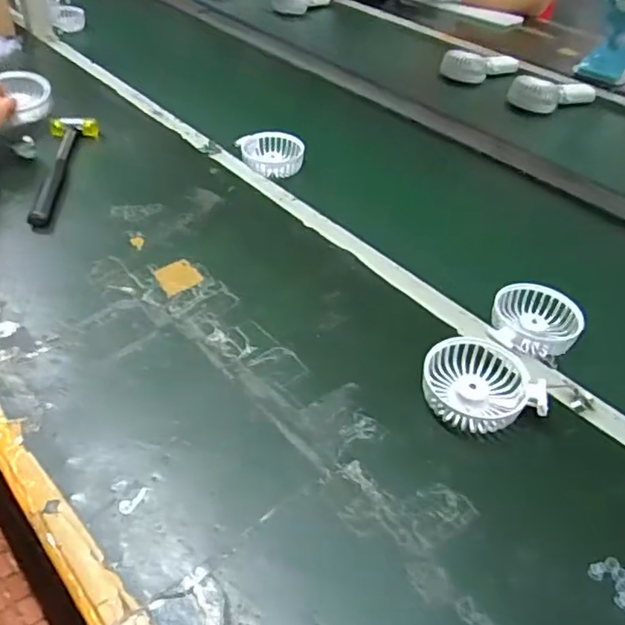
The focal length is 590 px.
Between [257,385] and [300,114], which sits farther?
[300,114]

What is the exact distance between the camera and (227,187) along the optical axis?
30.00 inches

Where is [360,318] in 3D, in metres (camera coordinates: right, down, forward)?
(0.050, 0.006, 0.607)

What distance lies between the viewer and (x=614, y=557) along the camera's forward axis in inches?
16.58

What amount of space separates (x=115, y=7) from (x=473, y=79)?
1.681 metres

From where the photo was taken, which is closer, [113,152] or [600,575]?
[600,575]

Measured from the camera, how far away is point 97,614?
15.27 inches

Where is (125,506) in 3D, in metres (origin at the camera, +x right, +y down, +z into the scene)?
(-0.144, 0.149, 0.450)

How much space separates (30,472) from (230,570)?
0.589 ft

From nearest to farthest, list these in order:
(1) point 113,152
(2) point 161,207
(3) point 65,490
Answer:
(3) point 65,490
(2) point 161,207
(1) point 113,152

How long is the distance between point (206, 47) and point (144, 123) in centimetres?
165.5

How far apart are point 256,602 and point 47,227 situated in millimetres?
499

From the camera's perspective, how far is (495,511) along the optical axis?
0.457 m

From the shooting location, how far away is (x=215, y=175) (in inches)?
30.83

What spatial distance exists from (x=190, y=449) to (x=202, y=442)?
0.038 ft

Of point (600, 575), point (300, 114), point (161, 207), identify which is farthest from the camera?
point (300, 114)

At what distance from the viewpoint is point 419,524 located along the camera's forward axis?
1.442ft

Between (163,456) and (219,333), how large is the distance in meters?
0.138

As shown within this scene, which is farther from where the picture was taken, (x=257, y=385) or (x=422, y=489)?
(x=257, y=385)

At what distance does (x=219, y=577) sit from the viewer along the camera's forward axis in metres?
0.407

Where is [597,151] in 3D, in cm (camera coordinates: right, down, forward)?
(57.2, -32.4, 117.9)

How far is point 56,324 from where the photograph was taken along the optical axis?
22.99 inches

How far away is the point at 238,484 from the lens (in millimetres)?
459
